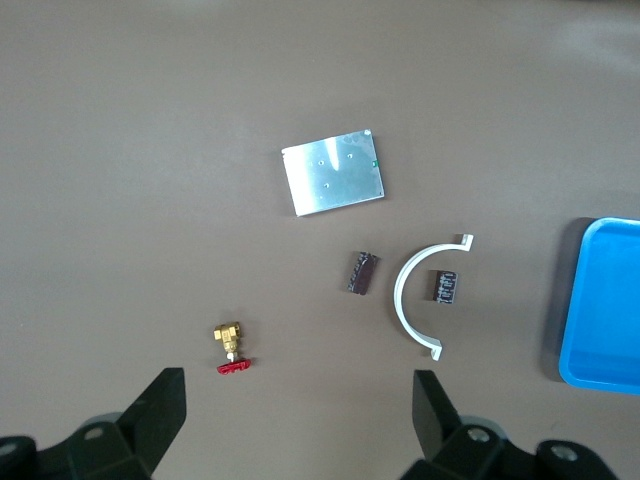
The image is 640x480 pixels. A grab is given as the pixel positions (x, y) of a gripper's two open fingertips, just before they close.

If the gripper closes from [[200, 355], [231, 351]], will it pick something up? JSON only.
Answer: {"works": false, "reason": "finger_hits_object"}

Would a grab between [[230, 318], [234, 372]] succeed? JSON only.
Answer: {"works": true}

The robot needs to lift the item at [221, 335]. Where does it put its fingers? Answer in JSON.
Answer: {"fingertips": [[221, 347], [245, 343]]}

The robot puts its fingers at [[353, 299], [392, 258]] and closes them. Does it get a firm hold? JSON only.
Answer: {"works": false, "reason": "slips"}

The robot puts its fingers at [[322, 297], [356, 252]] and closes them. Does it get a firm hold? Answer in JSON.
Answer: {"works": false, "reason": "finger_hits_object"}

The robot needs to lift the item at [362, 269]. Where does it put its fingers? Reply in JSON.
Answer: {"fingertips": [[347, 265], [376, 277]]}

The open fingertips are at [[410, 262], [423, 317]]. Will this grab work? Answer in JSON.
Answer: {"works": false, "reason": "misses"}

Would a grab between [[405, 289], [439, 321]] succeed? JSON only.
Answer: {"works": false, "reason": "misses"}

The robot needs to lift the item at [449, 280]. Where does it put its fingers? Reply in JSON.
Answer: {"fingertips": [[427, 282], [457, 286]]}

